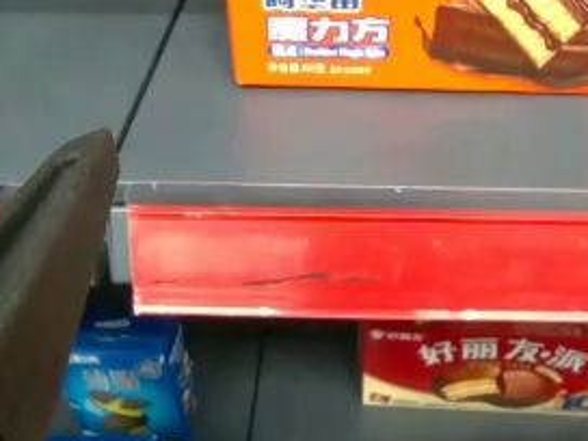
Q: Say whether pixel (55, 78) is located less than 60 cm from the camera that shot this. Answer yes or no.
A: Yes.
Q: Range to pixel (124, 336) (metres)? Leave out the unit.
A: 0.59
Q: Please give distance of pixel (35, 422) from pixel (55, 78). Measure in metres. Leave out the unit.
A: 0.25
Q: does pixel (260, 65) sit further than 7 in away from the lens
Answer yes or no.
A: Yes.
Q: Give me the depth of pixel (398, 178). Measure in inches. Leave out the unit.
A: 10
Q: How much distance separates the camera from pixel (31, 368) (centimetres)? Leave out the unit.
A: 9
